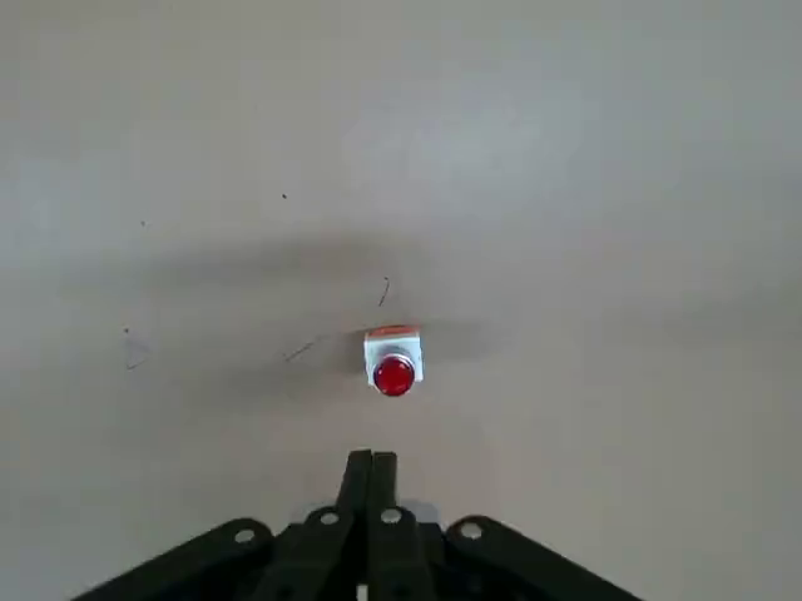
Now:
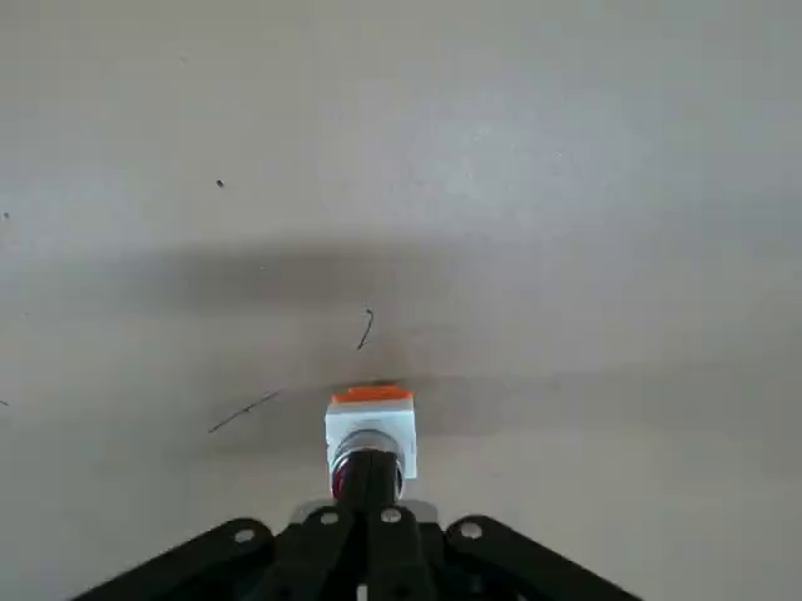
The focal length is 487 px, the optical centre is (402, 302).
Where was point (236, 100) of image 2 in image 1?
[294, 140]
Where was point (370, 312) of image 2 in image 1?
[387, 279]
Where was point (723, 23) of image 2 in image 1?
[615, 80]
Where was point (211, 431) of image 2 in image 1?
[281, 364]
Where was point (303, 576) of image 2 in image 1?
on the gripper
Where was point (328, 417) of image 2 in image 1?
[366, 344]
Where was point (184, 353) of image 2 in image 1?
[262, 311]
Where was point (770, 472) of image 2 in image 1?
[661, 380]
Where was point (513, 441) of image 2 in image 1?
[487, 364]
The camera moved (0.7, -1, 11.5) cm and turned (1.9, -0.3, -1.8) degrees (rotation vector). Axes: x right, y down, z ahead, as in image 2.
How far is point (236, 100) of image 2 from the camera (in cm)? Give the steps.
Same point in image 1: (294, 140)
Lens distortion: small
With the camera's turn undone = (294, 140) rotated by (-1.9, 0.3, 1.8) degrees = (303, 155)
Parallax in x = 303 - 236 = 67 px
Pixels from centre = 303 - 402 = -99 px
Depth = (focal length * move right - pixels from centre * move ahead) / parallax = (487 * 0.7 - (-99) * 11.5) / 67 = (340.9 - (-1138.5)) / 67 = 1479.4 / 67 = 22.1 cm
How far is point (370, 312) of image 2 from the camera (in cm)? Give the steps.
Same point in image 1: (387, 279)
Lens distortion: small
With the camera's turn undone = (387, 279) rotated by (-1.9, 0.3, 1.8) degrees = (390, 295)
Parallax in x = 390 - 370 = 20 px
Pixels from centre = 390 - 402 = -12 px
Depth = (focal length * move right - pixels from centre * move ahead) / parallax = (487 * 0.7 - (-12) * 11.5) / 20 = (340.9 - (-138)) / 20 = 478.9 / 20 = 23.9 cm
